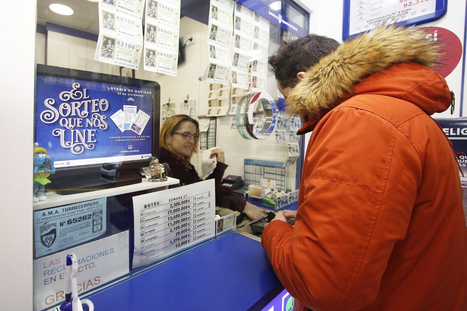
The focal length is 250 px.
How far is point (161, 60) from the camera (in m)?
0.918
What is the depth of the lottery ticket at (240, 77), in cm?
132.2
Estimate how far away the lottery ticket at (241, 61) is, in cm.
131.2
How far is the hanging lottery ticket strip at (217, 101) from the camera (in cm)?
132.8
